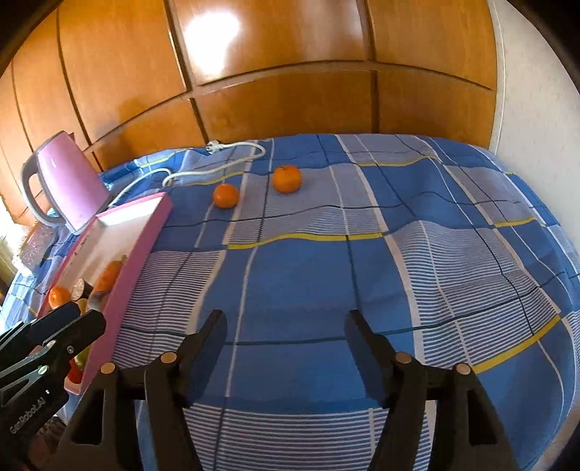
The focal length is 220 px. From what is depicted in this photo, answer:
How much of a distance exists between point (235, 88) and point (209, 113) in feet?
0.28

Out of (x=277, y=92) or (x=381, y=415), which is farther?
(x=277, y=92)

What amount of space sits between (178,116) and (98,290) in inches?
16.81

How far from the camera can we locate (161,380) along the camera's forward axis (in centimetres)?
5.8

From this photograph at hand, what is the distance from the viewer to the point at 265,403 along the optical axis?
0.398 ft

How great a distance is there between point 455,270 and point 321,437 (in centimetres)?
17.9

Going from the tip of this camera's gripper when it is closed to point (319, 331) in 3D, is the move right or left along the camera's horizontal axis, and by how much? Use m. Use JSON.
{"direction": "right", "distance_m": 0.023}

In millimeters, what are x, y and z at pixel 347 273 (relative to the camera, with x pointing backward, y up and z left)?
(-187, -18, -53)

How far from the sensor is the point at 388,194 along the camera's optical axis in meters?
0.25

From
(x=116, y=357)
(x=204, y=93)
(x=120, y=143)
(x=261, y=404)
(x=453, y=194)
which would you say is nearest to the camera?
(x=261, y=404)

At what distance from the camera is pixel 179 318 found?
0.579 feet

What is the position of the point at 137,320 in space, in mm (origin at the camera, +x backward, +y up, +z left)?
(-179, -68, 147)

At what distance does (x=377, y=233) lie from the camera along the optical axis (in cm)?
21.3

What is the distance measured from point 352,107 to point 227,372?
0.51m

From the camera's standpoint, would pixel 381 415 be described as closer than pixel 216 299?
Yes

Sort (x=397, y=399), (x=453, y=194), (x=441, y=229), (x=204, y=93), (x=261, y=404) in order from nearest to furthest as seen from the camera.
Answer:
(x=397, y=399) → (x=261, y=404) → (x=441, y=229) → (x=453, y=194) → (x=204, y=93)

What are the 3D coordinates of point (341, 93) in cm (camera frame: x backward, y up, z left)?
(-37.2, 33.5, -11.8)

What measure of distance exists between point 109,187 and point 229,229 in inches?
20.79

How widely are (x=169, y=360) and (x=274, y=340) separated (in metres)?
0.10

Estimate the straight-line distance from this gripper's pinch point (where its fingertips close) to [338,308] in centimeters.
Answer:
5.3

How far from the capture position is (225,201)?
0.908 feet

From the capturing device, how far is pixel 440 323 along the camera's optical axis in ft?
0.44

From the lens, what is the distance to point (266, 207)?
10.80 inches

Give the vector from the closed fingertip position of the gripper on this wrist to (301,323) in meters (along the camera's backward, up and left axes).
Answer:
(-0.031, -0.016, -0.011)

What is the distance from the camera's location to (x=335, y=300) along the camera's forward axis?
0.17 meters

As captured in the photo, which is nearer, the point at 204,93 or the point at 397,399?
the point at 397,399

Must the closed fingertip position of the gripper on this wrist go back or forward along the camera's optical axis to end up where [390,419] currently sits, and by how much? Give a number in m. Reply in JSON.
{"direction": "back", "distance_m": 0.084}
